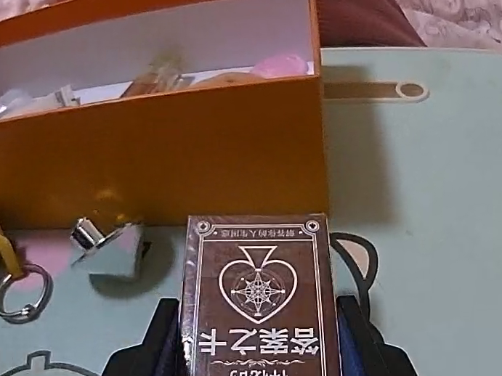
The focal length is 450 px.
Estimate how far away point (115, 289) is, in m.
0.169
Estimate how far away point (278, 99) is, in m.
0.134
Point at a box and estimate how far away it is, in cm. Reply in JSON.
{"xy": [258, 324], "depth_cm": 10.5}
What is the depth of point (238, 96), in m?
0.133
